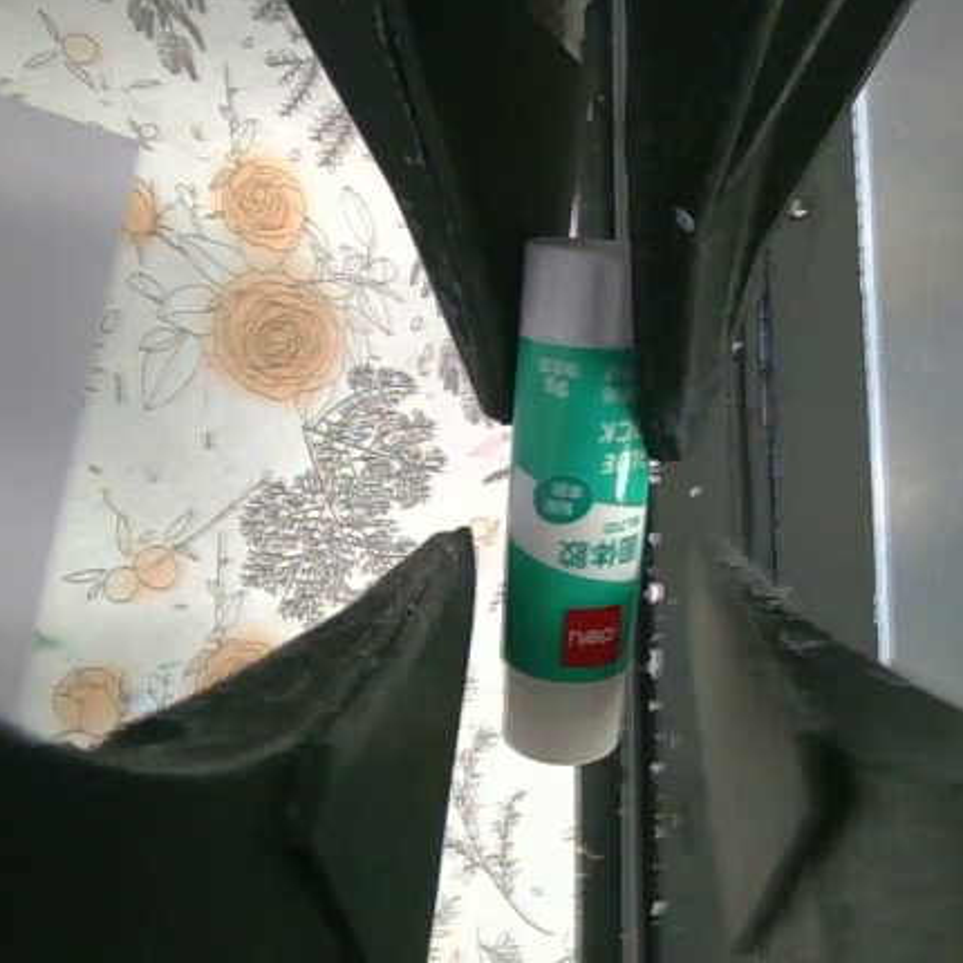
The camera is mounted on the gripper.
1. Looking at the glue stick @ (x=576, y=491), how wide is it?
18 millimetres
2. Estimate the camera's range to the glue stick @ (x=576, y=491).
127 millimetres
